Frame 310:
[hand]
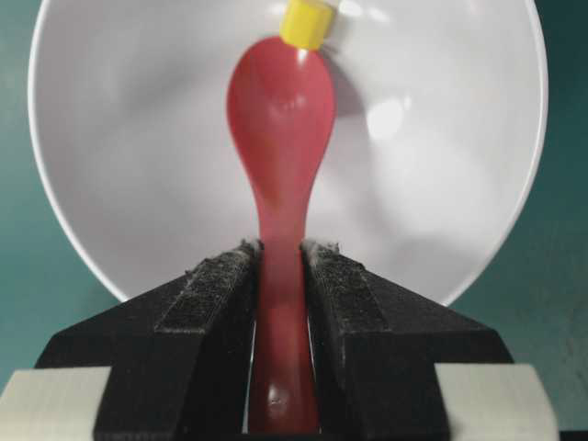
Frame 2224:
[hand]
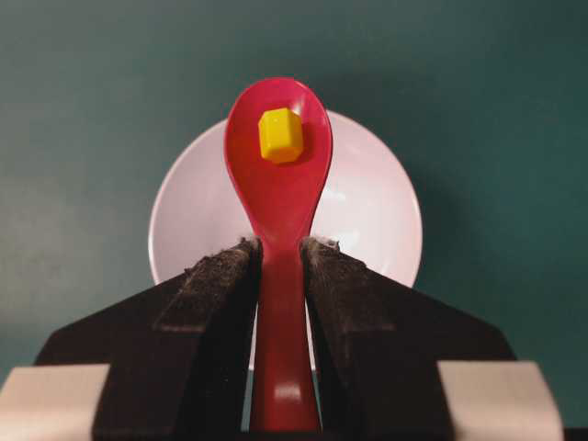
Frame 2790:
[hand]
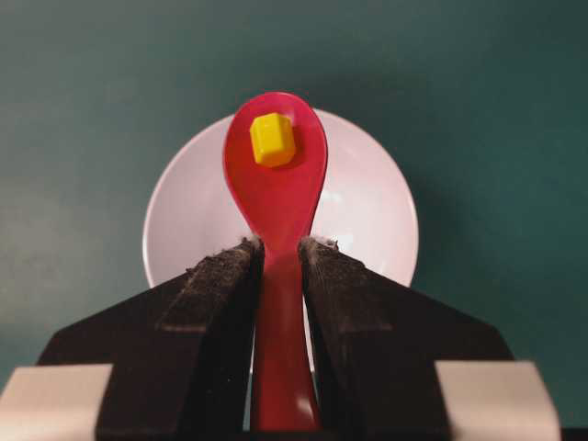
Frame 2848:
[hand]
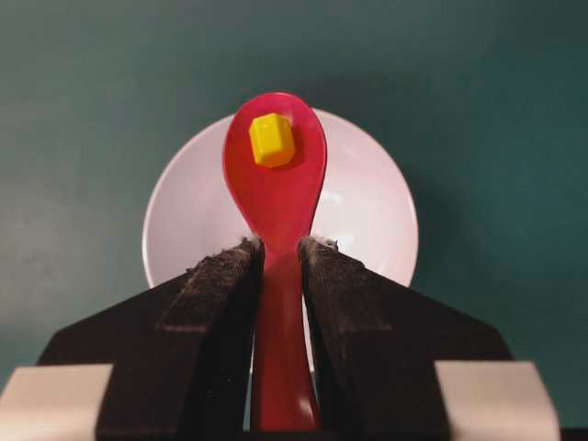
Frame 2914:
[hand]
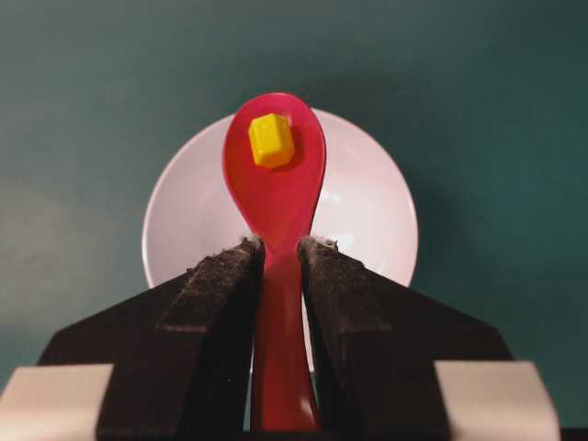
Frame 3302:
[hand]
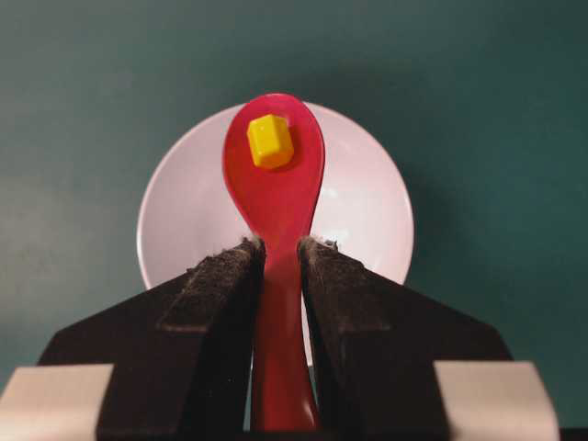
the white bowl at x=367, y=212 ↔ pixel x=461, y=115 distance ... 0.106 meters
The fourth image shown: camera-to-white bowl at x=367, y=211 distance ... 0.377 meters
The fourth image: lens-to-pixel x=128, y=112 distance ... 0.437 meters
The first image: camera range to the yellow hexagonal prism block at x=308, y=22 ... 0.202 meters
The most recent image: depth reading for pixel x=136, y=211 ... 0.413 meters
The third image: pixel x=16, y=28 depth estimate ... 0.465 meters
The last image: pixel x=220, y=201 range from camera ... 0.384 meters
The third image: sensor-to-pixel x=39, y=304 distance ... 0.404 meters
